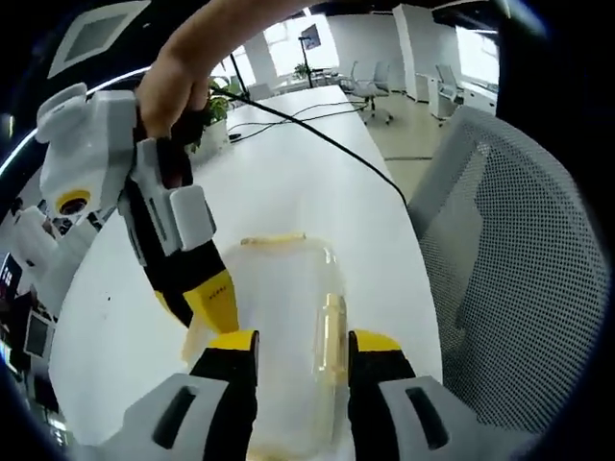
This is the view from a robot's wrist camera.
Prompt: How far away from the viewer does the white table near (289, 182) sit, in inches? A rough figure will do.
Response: The camera is 15 in from the white table near (289, 182).

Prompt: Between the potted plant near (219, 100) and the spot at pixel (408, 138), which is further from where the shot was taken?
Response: The farther one is the spot at pixel (408, 138).

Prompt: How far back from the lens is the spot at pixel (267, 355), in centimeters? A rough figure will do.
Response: Approximately 18 cm.

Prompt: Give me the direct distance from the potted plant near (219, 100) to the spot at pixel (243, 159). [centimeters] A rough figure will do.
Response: It's about 28 cm.

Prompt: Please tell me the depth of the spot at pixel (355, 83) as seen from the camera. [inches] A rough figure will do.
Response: Roughly 92 in from the viewpoint.

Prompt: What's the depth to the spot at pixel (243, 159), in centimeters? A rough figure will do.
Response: It's 51 cm away.

